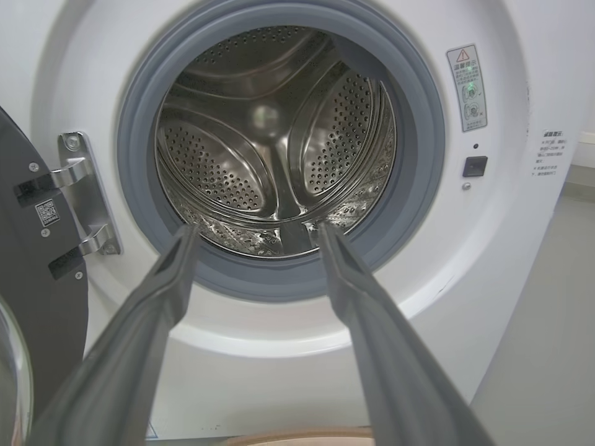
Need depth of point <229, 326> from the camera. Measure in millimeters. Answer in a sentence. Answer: From where the picture was taken, point <229, 326> is about 415 millimeters away.
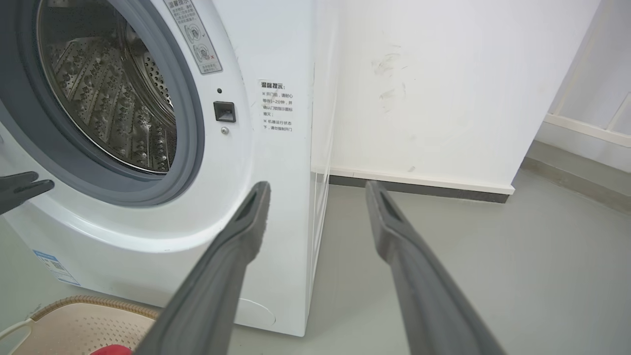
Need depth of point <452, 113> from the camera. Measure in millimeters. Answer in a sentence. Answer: From where the picture was taken, point <452, 113> is about 793 millimeters away.
